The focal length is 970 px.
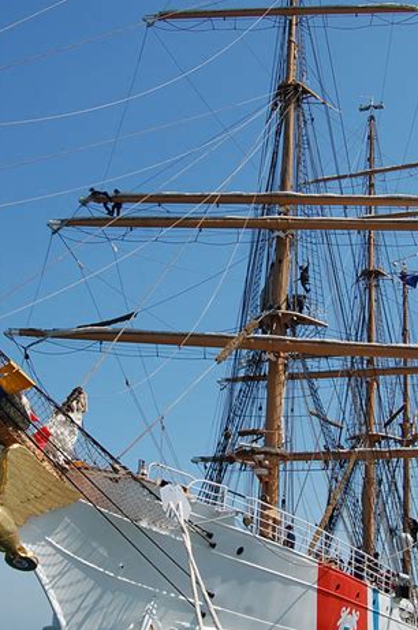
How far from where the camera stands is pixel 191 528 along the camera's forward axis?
50.0ft

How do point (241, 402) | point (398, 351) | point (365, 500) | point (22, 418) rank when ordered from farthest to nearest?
point (365, 500) → point (241, 402) → point (398, 351) → point (22, 418)

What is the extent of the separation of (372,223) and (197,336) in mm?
5575

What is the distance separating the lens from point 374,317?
37380 mm

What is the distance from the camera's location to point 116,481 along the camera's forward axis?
47.9 feet

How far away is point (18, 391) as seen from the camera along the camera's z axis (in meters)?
12.8

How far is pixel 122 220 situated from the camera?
23.1 meters

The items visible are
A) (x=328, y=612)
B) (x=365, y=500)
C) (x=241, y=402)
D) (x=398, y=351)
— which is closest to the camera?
(x=328, y=612)

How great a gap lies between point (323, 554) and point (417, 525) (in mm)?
21050

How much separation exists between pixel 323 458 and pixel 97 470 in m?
15.6

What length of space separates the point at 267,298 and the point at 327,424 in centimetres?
597

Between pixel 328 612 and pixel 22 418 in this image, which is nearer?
pixel 22 418

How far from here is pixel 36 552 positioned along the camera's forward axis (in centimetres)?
1371

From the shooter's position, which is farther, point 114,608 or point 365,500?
point 365,500

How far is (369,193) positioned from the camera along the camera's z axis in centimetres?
3934

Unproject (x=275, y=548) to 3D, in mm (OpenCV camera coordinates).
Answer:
(1116, 3931, 16231)

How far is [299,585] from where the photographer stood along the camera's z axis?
54.5ft

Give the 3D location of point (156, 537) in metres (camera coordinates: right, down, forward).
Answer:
(-0.81, 3.45, 15.02)

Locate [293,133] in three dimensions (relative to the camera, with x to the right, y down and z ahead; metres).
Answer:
(2.15, -4.64, 24.61)

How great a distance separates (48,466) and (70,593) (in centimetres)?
190

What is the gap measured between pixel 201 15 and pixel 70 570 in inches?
648

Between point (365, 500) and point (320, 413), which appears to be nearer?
point (320, 413)

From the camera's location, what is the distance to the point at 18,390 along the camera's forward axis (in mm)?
12640
